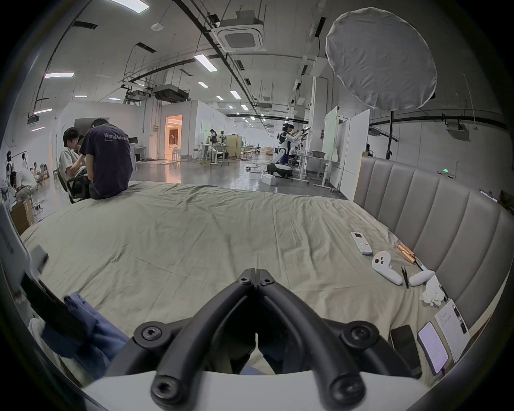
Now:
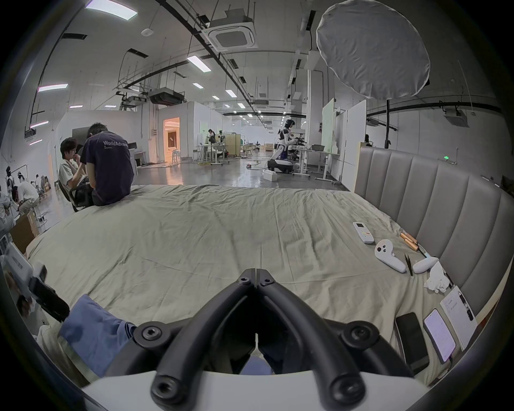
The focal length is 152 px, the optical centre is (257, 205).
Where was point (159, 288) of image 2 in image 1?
[152, 290]
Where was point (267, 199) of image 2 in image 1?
[266, 204]
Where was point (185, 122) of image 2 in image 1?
[188, 121]
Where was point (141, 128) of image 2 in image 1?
[143, 123]
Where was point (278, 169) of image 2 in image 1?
[278, 173]
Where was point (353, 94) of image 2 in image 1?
[357, 102]
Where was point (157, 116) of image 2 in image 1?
[160, 112]
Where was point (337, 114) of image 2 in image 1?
[340, 122]
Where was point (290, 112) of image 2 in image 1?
[293, 117]
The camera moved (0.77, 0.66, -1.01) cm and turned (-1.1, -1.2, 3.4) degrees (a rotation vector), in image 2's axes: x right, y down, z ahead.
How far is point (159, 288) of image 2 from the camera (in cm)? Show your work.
In image 1: (152, 290)
Lens distortion: too large to triangulate
Estimated depth ≈ 26.2 cm
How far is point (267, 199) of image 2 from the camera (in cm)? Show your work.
In image 1: (266, 204)
Lens distortion: small
Without the rotation = (266, 204) rotated by (1.1, 1.2, -3.4) degrees = (269, 200)
Shift in x = 269 - 267 = 2 px, too small to triangulate
Estimated depth ≈ 80.3 cm
